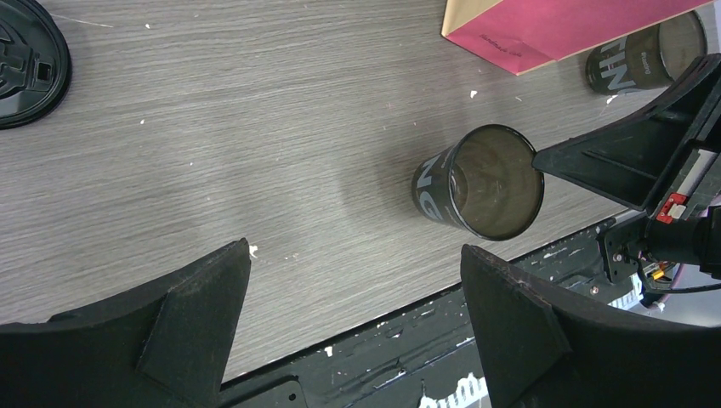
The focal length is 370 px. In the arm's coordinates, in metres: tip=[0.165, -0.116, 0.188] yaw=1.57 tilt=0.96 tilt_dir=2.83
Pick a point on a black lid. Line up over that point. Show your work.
Black lid: at (25, 59)
Spot straight below the gripper: (273, 231)
Error right in the image ≈ -0.163 m
Error up in the image ≈ 0.114 m
Image right, in the arm's axes = (cos(yaw), sin(yaw)) = (cos(1.57), sin(1.57)) = (0.001, 1.000)
Image up, in the arm's axes = (-sin(yaw), cos(yaw)) = (-1.000, 0.001)
Move = error right * image right + error up * image up = -0.163 * (0.001, 1.000) + 0.114 * (-1.000, 0.001) = (-0.114, -0.163) m
Target = tip + move = (0.165, -0.116) + (-0.114, -0.163) = (0.051, -0.279) m
Length of the move = sqrt((-0.114)^2 + (-0.163)^2) = 0.199 m
Lined up already (within 0.02 m)? 0.199 >= 0.02, so no
